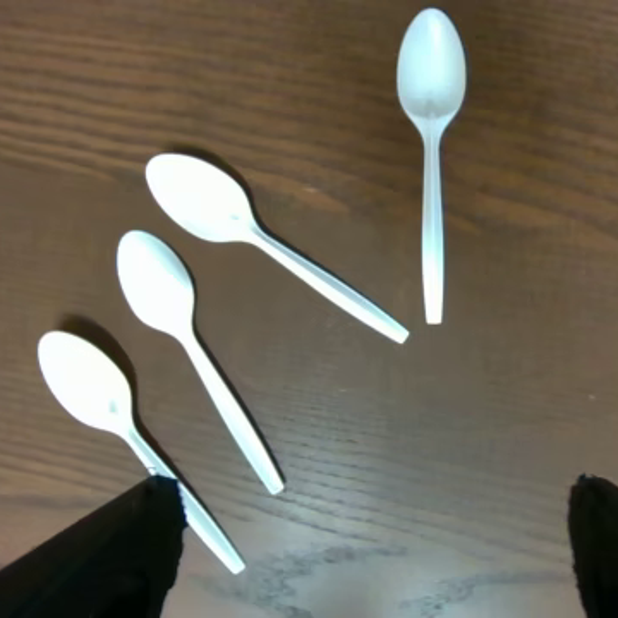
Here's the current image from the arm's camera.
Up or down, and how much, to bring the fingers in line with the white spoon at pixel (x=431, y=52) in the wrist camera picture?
Go 65 millimeters up.
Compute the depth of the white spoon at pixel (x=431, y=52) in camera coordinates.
Maybe 298 millimeters.
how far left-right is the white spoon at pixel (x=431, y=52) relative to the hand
33 millimeters right to line up with the white spoon at pixel (x=431, y=52).
